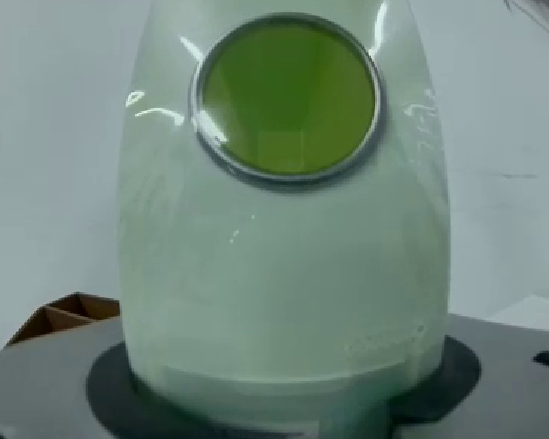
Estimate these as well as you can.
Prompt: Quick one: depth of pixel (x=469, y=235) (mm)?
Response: 521 mm

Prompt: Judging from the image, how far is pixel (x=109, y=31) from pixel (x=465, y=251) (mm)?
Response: 1177 mm

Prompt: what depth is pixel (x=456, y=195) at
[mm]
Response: 509 mm

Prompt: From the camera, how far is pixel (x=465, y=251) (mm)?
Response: 522 mm

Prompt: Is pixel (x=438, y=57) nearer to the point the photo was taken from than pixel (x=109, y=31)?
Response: no

